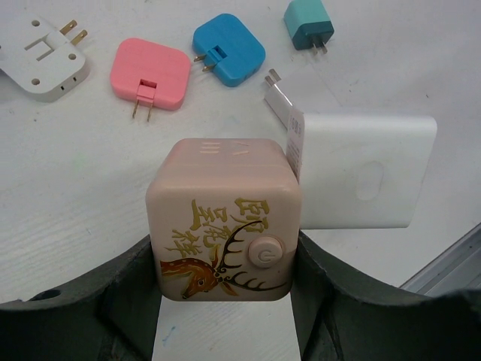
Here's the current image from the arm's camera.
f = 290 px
(1) Which is nearer to us in this shot, the white adapter at (43, 62) or the blue socket block at (306, 18)? Reply in plain English.
Solution: Looks like the white adapter.
(2) For a 11 cm opening, is the blue plug at (231, 52) narrow enough?
Solution: yes
(3) Depth to the pink plug at (149, 74), please. No need to be exact. Reply in plain English.
Solution: It's roughly 26 cm from the lens.
(4) Looking at this photo, what's the depth of the blue plug at (231, 52)? No need to be exact. Reply in plain English.
Solution: The depth is 28 cm.
